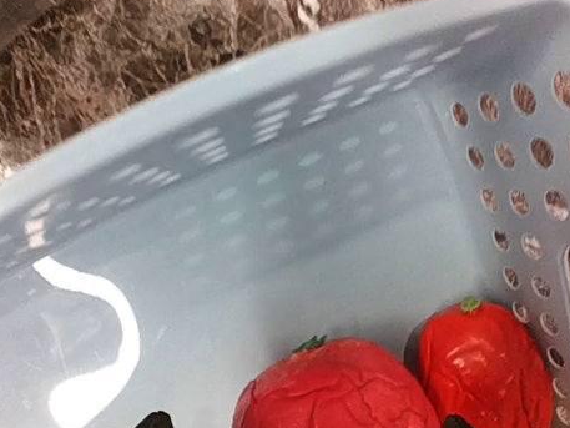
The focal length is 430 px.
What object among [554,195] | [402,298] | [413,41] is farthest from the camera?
[402,298]

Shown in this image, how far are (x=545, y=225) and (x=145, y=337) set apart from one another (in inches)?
5.25

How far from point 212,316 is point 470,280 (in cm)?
9.5

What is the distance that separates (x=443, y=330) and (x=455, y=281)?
3.0 cm

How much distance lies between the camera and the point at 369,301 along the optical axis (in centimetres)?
14.6

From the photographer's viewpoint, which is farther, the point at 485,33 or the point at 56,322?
the point at 56,322

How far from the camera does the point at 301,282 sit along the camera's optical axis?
142 mm

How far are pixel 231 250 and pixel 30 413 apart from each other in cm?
10.7

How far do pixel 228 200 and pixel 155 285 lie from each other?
0.04 m

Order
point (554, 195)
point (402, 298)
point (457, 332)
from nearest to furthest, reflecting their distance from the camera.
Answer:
point (554, 195) < point (457, 332) < point (402, 298)

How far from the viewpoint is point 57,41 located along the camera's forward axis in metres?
0.13

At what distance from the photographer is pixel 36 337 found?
5.26 inches

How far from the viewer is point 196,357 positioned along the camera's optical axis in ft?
0.46

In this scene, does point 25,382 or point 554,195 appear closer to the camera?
point 554,195

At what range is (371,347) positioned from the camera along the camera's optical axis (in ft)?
0.39

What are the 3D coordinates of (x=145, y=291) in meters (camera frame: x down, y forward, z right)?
(0.026, 0.136, -0.047)

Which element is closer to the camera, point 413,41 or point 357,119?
point 413,41

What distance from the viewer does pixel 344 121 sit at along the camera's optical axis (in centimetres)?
13.8

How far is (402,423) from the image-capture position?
100mm

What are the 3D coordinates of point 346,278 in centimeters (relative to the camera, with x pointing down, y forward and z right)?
(2.2, 14.4, 2.1)

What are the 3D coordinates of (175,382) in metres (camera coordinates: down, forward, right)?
(0.060, 0.141, -0.040)

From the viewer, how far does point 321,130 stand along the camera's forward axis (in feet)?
0.45

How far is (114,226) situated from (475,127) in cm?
12.0
